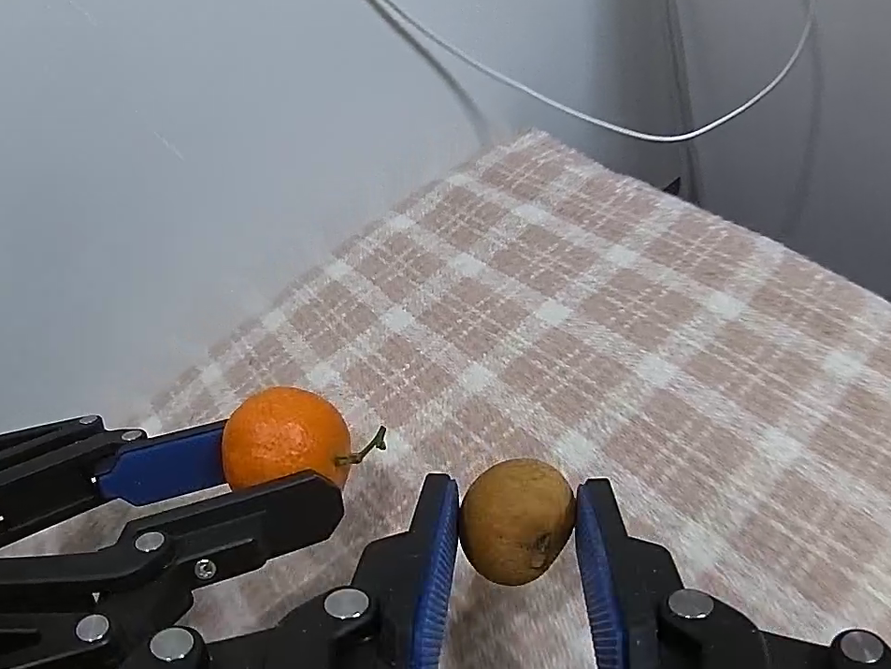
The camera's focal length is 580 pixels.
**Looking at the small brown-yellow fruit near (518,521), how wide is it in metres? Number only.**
0.024

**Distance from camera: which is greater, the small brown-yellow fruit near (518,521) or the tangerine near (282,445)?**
tangerine

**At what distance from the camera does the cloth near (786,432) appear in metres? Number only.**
0.155

